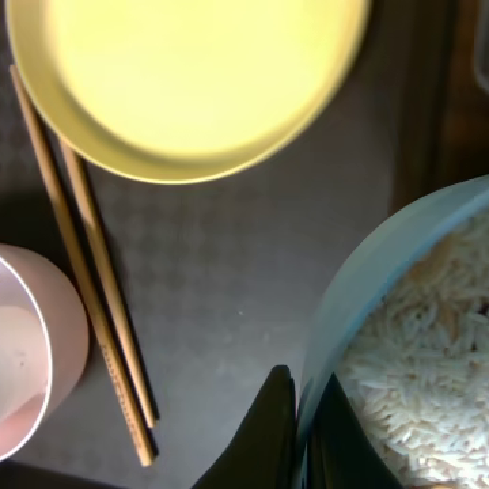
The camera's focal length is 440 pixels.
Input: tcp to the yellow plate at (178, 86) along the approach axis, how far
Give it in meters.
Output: 0.169 m
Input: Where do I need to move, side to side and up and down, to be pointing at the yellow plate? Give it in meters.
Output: Left by 0.062 m, up by 0.050 m
